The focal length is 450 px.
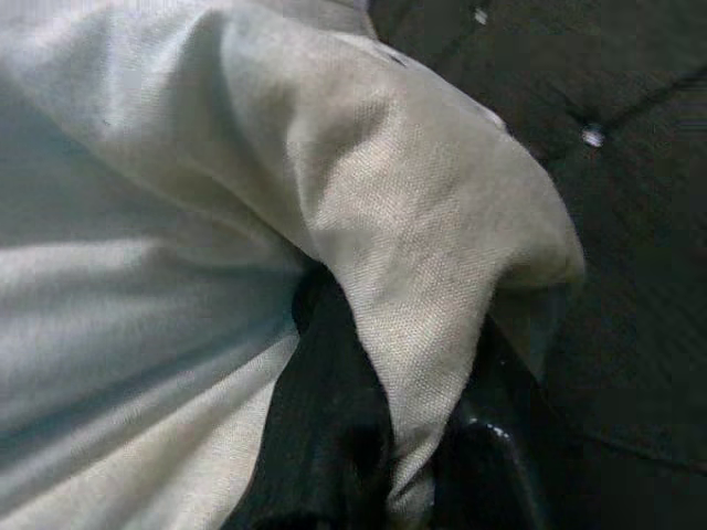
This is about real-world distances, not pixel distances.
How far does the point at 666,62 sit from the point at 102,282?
347mm

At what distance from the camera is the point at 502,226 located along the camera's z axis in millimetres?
62

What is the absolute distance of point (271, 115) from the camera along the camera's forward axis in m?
0.065

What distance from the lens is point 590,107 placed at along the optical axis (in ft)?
1.132

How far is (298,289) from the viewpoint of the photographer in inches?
3.76

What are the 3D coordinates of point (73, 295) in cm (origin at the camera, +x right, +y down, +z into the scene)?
(-5.0, 0.6, 7.9)

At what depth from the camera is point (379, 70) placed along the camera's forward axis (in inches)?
2.56

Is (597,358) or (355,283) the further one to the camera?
(597,358)

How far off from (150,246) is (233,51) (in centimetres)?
3.9

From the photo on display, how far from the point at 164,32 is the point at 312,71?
22mm

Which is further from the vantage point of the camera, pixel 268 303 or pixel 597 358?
pixel 597 358

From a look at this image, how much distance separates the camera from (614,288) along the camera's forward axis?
12.04 inches

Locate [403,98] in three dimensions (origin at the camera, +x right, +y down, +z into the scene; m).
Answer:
(0.007, -0.023, 0.064)

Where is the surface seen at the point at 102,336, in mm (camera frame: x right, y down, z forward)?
(-45, 13, 79)

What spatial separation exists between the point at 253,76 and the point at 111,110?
0.024m

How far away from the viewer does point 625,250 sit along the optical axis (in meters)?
0.301

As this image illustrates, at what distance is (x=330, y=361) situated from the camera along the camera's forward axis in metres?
0.061

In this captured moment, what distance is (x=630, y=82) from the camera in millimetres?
314

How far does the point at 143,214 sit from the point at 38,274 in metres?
0.020

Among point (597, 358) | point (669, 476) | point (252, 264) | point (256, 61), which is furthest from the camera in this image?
point (597, 358)

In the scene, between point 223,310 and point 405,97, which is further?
point 223,310

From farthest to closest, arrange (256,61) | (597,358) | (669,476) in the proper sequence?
(597,358) > (669,476) > (256,61)

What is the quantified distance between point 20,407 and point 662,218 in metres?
0.324
